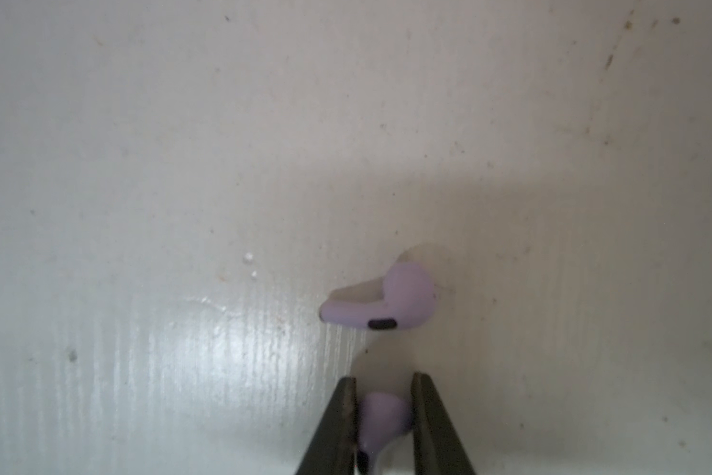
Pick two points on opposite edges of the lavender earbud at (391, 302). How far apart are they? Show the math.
Physical span ~ 2.6 cm
Opposite edges: (348, 326), (432, 280)
Span in pixels = sqrt((432 - 348)**2 + (326 - 280)**2) = 96 px
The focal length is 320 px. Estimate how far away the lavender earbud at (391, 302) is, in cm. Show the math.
Distance from the camera = focal length * physical span / span in pixels = 320 * 2.6 / 96 = 8.7 cm
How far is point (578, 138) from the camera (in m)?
0.090
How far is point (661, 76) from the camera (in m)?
0.088
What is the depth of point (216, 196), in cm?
9.2
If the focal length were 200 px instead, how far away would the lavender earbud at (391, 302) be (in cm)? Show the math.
Distance from the camera = focal length * physical span / span in pixels = 200 * 2.6 / 96 = 5.4 cm
